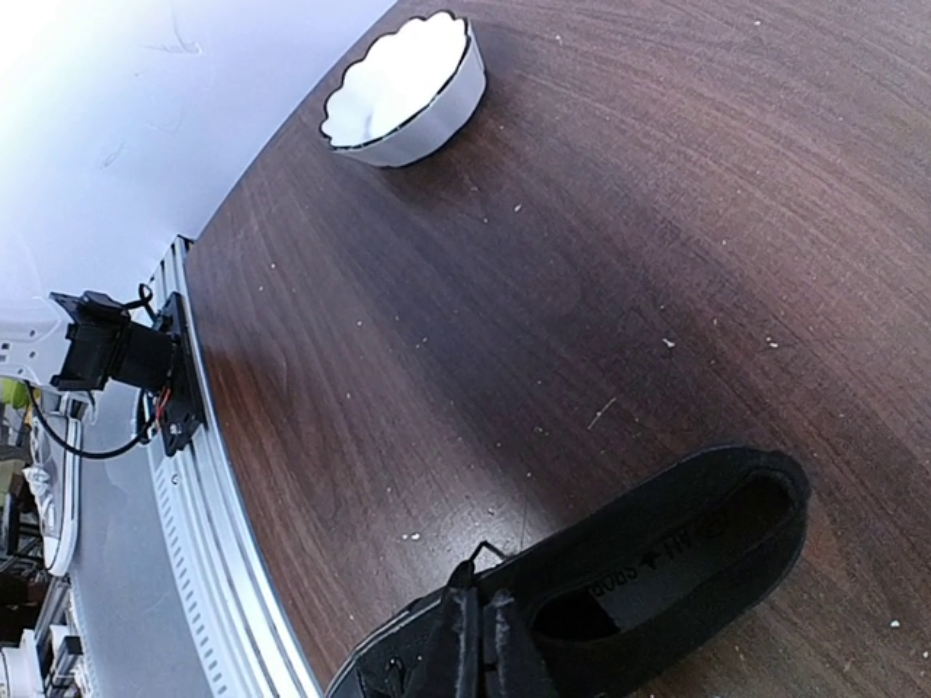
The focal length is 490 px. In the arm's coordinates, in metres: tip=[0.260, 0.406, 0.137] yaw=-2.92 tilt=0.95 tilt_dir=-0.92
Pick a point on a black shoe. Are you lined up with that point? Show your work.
Black shoe: at (685, 559)
Where the gripper would land, going straight down: (597, 581)
Gap right in the picture ≈ 0.032 m
Gap up in the picture ≈ 0.005 m
Picture right, in the arm's axes = (cos(yaw), sin(yaw)) = (cos(-2.92), sin(-2.92)) = (-0.976, -0.220)
Picture up, in the arm's axes = (-sin(yaw), cos(yaw)) = (0.220, -0.976)
Move = gap right * picture right + gap up * picture up = 0.032 * (-0.976, -0.220) + 0.005 * (0.220, -0.976) = (-0.030, -0.012) m
Goal = tip + move = (0.260, 0.406) + (-0.030, -0.012) = (0.230, 0.394) m
Length of the move = sqrt((-0.030)^2 + (-0.012)^2) = 0.032 m
Lined up (within 0.02 m)? 0.032 >= 0.02, so no
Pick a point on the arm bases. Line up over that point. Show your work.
Arm bases: at (124, 356)
Where the gripper would land, going straight down: (597, 581)
Gap right in the picture ≈ -0.409 m
Gap up in the picture ≈ 0.166 m
Picture right, in the arm's axes = (cos(yaw), sin(yaw)) = (cos(-2.92), sin(-2.92)) = (-0.976, -0.220)
Picture up, in the arm's axes = (-sin(yaw), cos(yaw)) = (0.220, -0.976)
Move = gap right * picture right + gap up * picture up = -0.409 * (-0.976, -0.220) + 0.166 * (0.220, -0.976) = (0.436, -0.072) m
Goal = tip + move = (0.260, 0.406) + (0.436, -0.072) = (0.696, 0.334) m
Length of the move = sqrt(0.436^2 + (-0.072)^2) = 0.442 m
Lined up already (within 0.02 m)? 0.442 >= 0.02, so no
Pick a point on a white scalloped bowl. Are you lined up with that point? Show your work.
White scalloped bowl: at (408, 87)
Where the gripper would land, going straight down: (597, 581)
Gap right in the picture ≈ -0.114 m
Gap up in the picture ≈ 0.354 m
Picture right, in the arm's axes = (cos(yaw), sin(yaw)) = (cos(-2.92), sin(-2.92)) = (-0.976, -0.220)
Picture up, in the arm's axes = (-sin(yaw), cos(yaw)) = (0.220, -0.976)
Move = gap right * picture right + gap up * picture up = -0.114 * (-0.976, -0.220) + 0.354 * (0.220, -0.976) = (0.189, -0.320) m
Goal = tip + move = (0.260, 0.406) + (0.189, -0.320) = (0.449, 0.086) m
Length of the move = sqrt(0.189^2 + (-0.320)^2) = 0.372 m
Lined up (within 0.02 m)? 0.372 >= 0.02, so no
